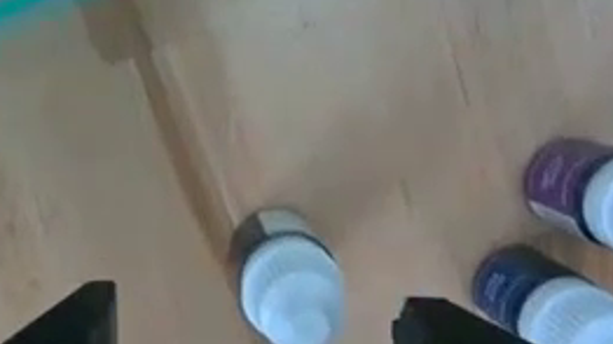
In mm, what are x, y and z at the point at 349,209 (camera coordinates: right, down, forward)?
(9, 8, 164)

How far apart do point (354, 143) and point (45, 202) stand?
0.216 feet

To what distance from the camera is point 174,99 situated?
154 mm

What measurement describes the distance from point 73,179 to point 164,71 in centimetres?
2.9

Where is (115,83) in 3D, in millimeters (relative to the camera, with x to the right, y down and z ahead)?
(-39, -18, 152)

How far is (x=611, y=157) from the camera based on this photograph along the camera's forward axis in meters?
0.147

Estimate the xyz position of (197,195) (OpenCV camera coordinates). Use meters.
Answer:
(-0.023, 0.005, 0.158)

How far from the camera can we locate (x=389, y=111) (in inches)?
6.37

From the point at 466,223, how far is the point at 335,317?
0.186 ft

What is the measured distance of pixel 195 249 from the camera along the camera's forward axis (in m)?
0.160

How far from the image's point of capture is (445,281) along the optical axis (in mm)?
170

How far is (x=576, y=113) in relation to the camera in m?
0.168

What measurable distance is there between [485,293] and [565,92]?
0.148 ft

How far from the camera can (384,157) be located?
6.43 inches

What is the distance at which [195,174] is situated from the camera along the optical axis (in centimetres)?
15.7

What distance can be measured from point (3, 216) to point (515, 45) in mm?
112

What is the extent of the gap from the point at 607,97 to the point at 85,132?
0.358 ft

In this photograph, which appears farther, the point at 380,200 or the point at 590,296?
the point at 380,200

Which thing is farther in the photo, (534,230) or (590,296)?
(534,230)

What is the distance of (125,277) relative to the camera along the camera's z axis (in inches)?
6.22
